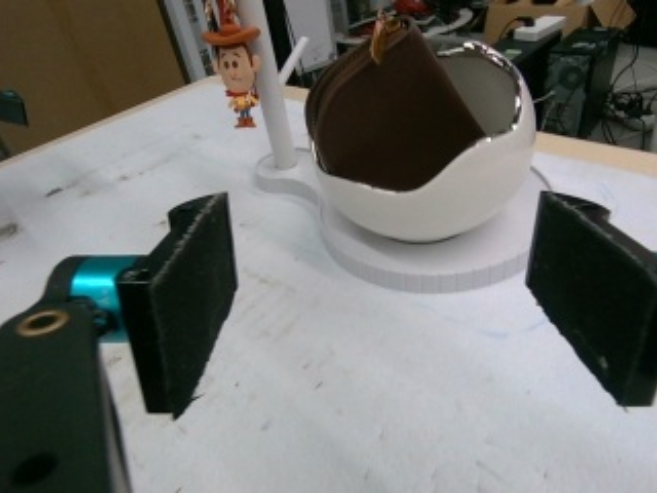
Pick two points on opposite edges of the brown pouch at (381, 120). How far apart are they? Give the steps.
Actual size ≈ 8.3 cm
Edges: (319, 165), (445, 76)
Size in pixels = √((445 − 319)² + (165 − 76)²) = 154 px
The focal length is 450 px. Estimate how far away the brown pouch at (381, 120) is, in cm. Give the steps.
Depth = focal length × actual size ÷ size in pixels = 450 × 8.3 ÷ 154 = 24.3 cm
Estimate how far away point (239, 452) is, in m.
0.20
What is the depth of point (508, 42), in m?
1.60
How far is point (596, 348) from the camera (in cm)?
9.0
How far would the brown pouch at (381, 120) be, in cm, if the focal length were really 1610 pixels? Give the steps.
Depth = focal length × actual size ÷ size in pixels = 1610 × 8.3 ÷ 154 = 86.8 cm
